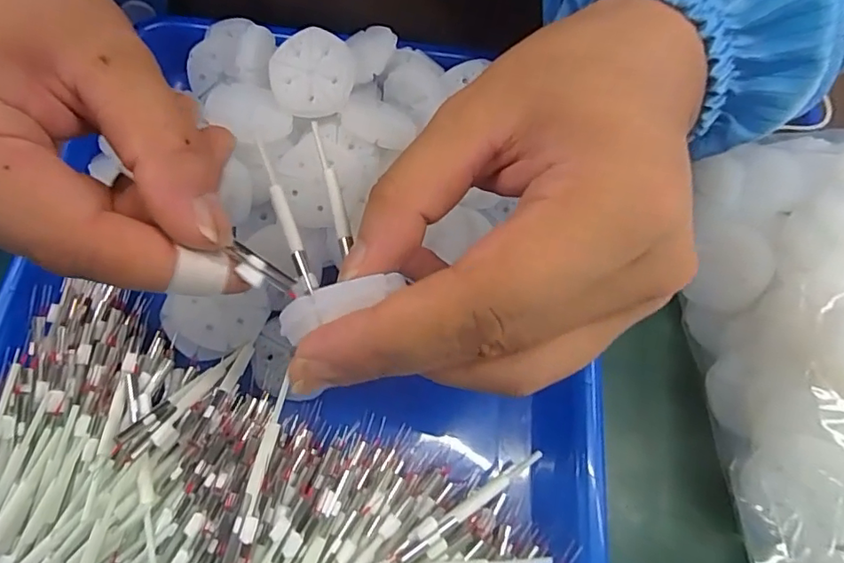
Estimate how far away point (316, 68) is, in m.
0.242
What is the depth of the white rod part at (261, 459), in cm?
19.5
